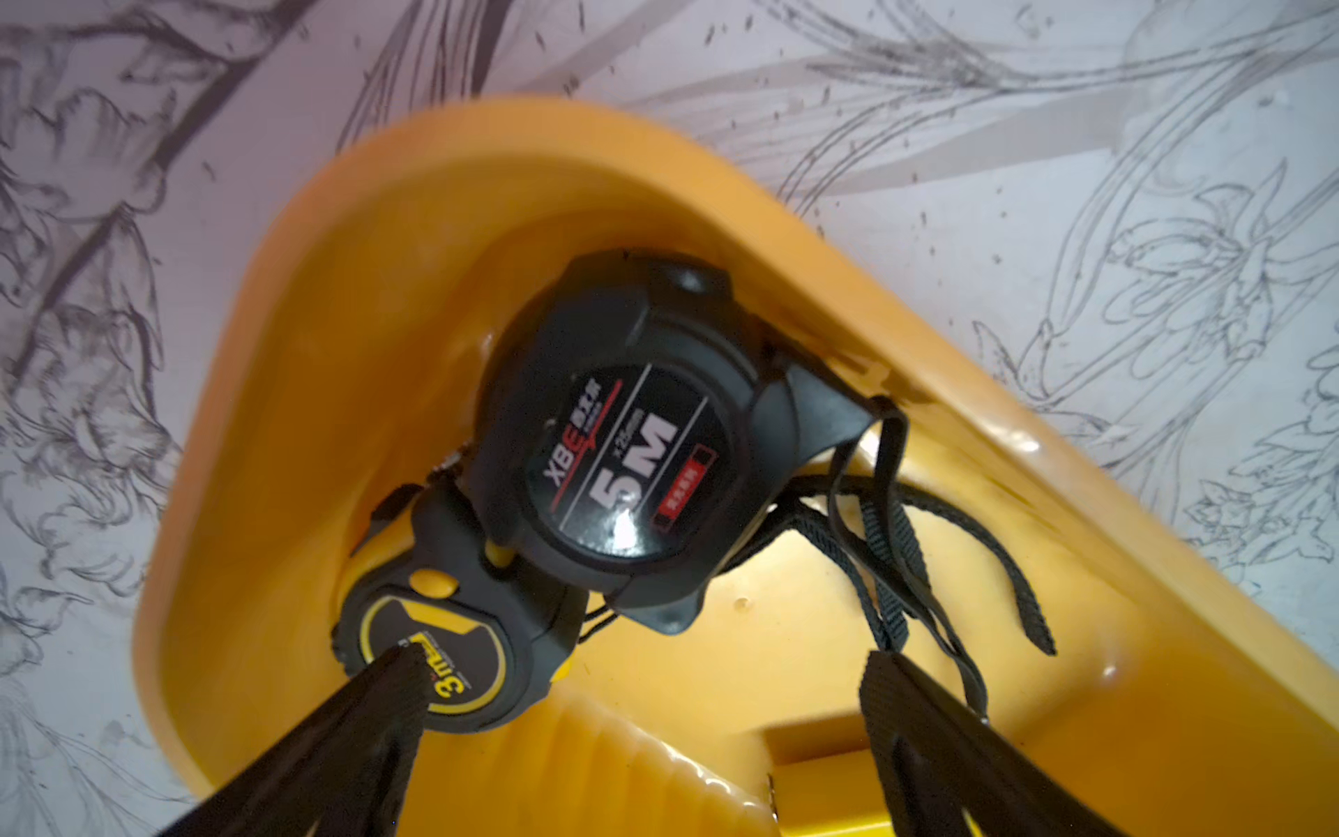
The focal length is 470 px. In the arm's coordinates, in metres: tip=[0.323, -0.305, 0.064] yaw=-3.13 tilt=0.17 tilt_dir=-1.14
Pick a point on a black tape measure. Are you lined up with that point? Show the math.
Black tape measure: at (439, 591)
Where the gripper would land: (656, 625)
Gap right in the image ~ -0.051 m
Gap up in the image ~ 0.006 m
Image right, in the arm's axes = (cos(yaw), sin(yaw)) = (cos(-3.13), sin(-3.13)) = (-1.000, -0.012)
Image up, in the arm's axes = (-sin(yaw), cos(yaw)) = (0.012, -1.000)
Move = gap right * image right + gap up * image up = -0.051 * (-1.000, -0.012) + 0.006 * (0.012, -1.000) = (0.051, -0.005) m
Goal = tip + move = (0.323, -0.305) + (0.051, -0.005) = (0.374, -0.310) m
Distance to move = sqrt(0.051**2 + (-0.005)**2) = 0.051 m
Lined up (within 0.02 m)? 0.051 >= 0.02, so no
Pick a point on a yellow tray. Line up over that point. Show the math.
Yellow tray: at (1178, 716)
Where the gripper would land: (656, 625)
Gap right in the image ~ 0.141 m
Gap up in the image ~ -0.036 m
Image right, in the arm's axes = (cos(yaw), sin(yaw)) = (cos(-3.13), sin(-3.13)) = (-1.000, -0.012)
Image up, in the arm's axes = (-sin(yaw), cos(yaw)) = (0.012, -1.000)
Move = gap right * image right + gap up * image up = 0.141 * (-1.000, -0.012) + (-0.036) * (0.012, -1.000) = (-0.141, 0.034) m
Goal = tip + move = (0.323, -0.305) + (-0.141, 0.034) = (0.182, -0.271) m
Distance to move = sqrt((-0.141)**2 + 0.034**2) = 0.145 m
Lined up before the move (within 0.02 m)? 0.145 >= 0.02, so no
